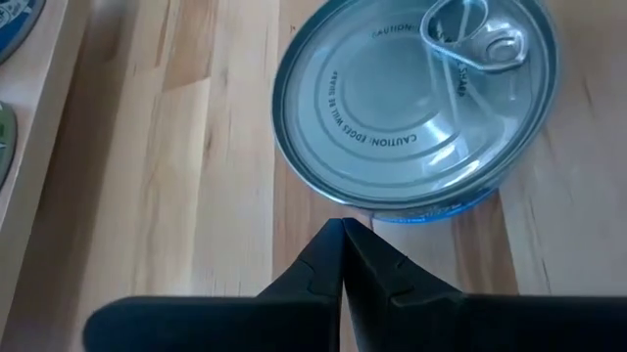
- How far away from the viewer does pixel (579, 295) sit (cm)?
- Estimated at 9.1 centimetres.
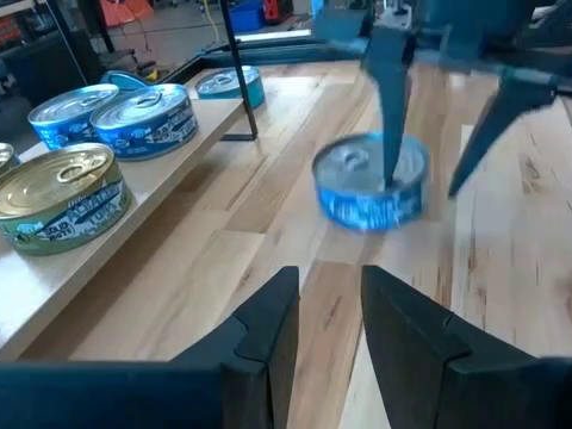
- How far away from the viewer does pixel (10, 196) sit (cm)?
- Estimated at 25.2 centimetres.
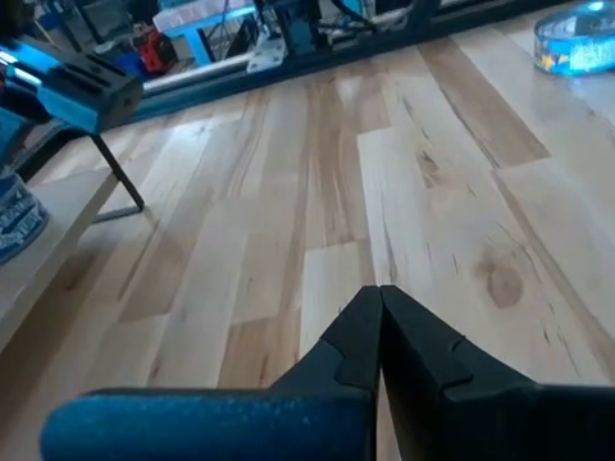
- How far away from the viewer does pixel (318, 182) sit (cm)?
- Estimated at 33.6 centimetres.
